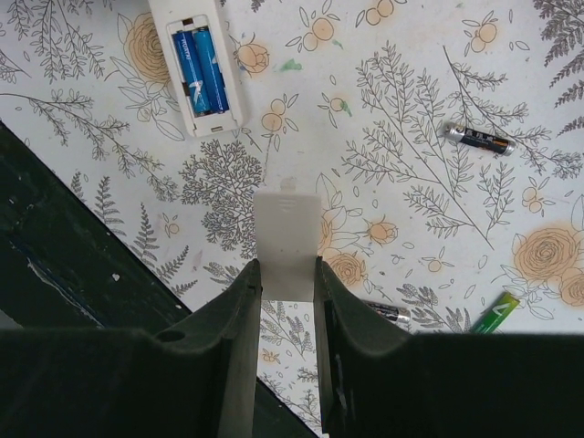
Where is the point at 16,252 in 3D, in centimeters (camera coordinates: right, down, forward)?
(-20.8, 2.2, 26.7)

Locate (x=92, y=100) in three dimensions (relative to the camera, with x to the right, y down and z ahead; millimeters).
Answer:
(-128, -78, 227)

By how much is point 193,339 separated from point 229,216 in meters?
0.183

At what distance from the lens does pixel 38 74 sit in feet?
0.730

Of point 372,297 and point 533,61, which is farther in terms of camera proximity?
point 372,297

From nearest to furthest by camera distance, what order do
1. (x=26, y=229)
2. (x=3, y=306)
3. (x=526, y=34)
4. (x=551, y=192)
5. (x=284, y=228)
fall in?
(x=284, y=228) → (x=526, y=34) → (x=551, y=192) → (x=26, y=229) → (x=3, y=306)

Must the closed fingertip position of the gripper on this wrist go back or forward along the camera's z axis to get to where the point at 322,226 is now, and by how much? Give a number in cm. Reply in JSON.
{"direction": "forward", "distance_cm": 10.2}

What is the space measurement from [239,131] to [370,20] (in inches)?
3.98

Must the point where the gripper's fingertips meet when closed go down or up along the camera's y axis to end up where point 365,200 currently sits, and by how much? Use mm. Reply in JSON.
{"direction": "up", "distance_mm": 34}

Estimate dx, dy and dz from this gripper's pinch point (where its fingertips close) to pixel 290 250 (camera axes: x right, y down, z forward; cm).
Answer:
(0.1, -0.7, 0.4)

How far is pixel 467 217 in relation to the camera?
9.54 inches

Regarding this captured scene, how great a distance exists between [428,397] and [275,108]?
0.210 m

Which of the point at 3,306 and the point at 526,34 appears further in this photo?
the point at 3,306

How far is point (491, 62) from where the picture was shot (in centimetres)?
20.9

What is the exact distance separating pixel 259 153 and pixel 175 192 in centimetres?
6.5

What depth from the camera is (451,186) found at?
236 millimetres

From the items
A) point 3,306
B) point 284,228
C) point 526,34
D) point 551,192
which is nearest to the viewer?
point 284,228

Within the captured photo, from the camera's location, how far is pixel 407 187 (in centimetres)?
23.7

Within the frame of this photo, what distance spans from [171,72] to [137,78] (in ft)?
0.119

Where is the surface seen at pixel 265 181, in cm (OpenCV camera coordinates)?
(-1.8, -2.8, 24.0)

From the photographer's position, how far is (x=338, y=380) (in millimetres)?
72

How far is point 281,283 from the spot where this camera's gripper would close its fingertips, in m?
0.016

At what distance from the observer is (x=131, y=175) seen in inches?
9.54

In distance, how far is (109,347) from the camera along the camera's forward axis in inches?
1.31

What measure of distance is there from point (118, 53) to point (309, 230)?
170 millimetres

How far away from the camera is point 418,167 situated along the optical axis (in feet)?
0.762

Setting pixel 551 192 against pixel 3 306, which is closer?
pixel 551 192
